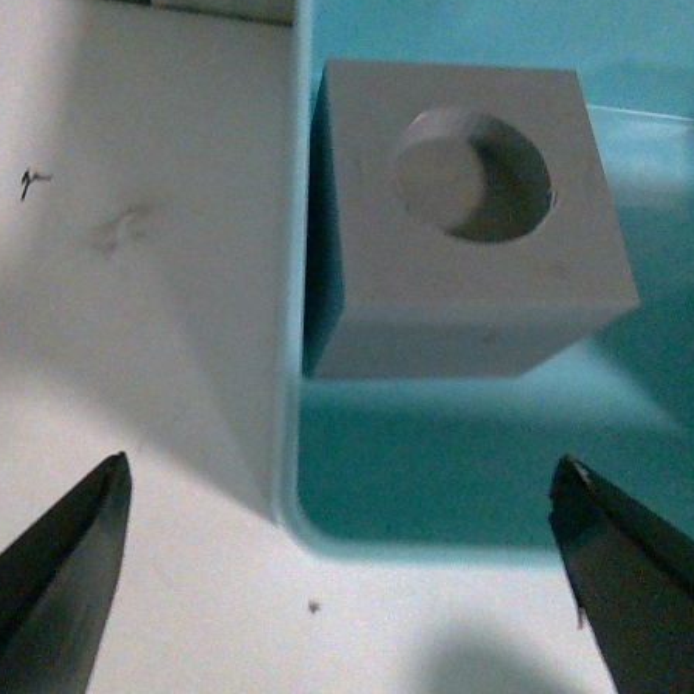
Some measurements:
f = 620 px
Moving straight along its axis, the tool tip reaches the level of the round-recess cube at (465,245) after 0.10 metres.
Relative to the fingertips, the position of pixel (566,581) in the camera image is lower.
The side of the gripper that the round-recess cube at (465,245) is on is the right.
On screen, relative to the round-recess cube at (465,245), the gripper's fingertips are lower.
